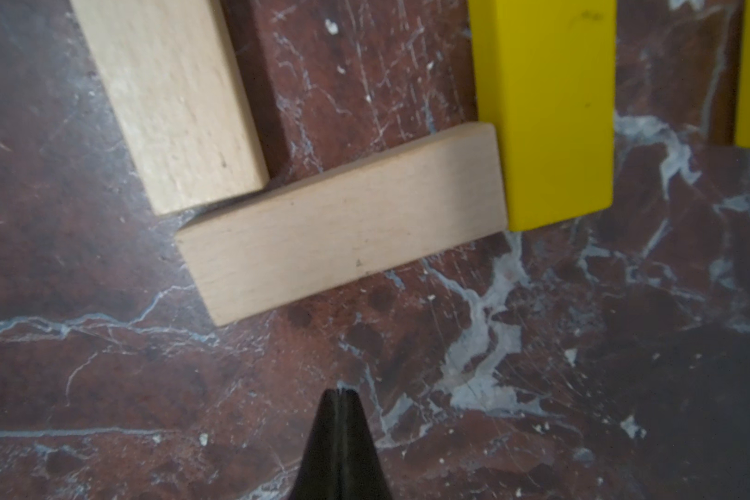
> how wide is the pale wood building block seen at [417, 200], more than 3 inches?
No
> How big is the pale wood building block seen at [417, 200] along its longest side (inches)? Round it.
About 3 inches
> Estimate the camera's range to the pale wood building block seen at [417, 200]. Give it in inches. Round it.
About 3 inches
